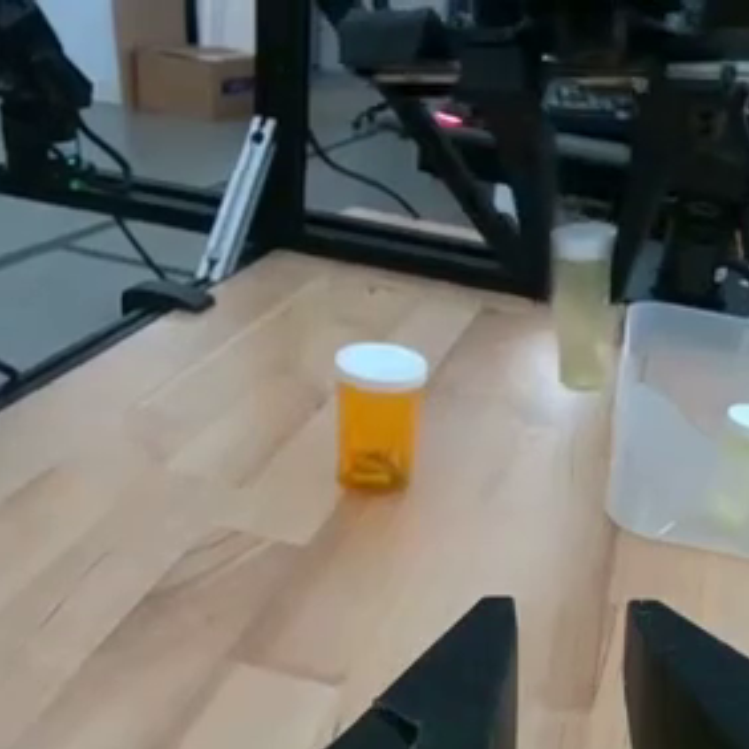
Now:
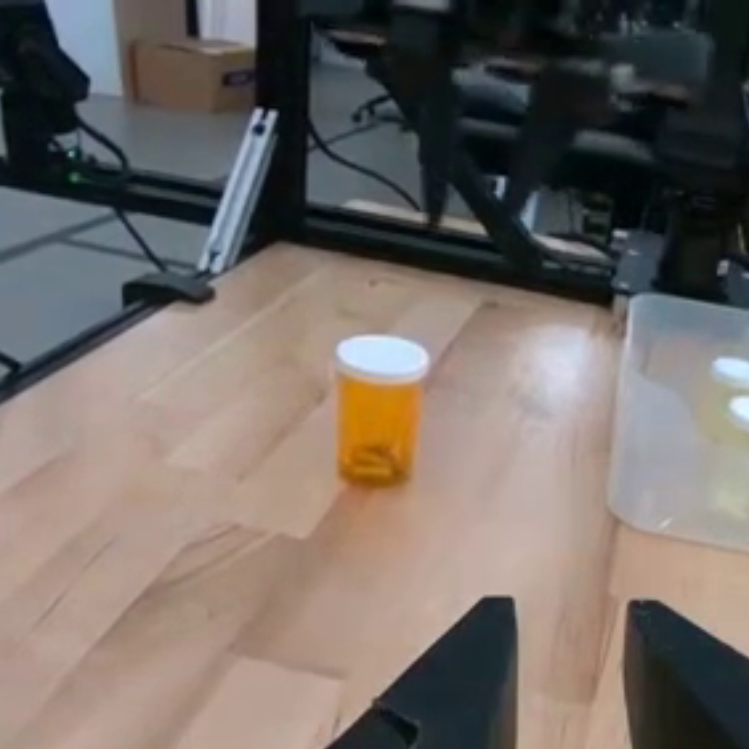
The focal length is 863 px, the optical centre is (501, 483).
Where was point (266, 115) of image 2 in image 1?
[265, 123]
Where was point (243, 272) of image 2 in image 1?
[241, 279]
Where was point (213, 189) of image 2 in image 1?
[212, 197]
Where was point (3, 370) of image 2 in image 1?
[2, 378]
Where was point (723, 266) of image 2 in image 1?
[721, 274]
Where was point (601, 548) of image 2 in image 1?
[600, 554]
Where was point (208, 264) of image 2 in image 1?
[207, 272]
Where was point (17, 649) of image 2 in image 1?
[16, 657]
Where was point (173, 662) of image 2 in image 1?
[173, 670]
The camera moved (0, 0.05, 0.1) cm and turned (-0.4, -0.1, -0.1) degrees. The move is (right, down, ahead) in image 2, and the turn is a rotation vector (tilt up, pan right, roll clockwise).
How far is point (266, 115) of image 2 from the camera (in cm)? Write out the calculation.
Match in image 1: (265, 123)
Lens distortion: small
Without the rotation = (265, 123) rotated by (0.4, 0.1, 0.1) degrees = (267, 116)
Shift in x = 267 - 266 = 1 px, too small to triangulate
Depth by eye ≈ 70.0 cm
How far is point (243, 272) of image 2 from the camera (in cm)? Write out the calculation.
Match in image 1: (241, 279)
Lens distortion: small
Without the rotation = (241, 279) rotated by (0.4, 0.1, 0.1) degrees = (243, 272)
Shift in x = 243 - 243 = 0 px, too small to triangulate
Depth by eye ≈ 68.0 cm
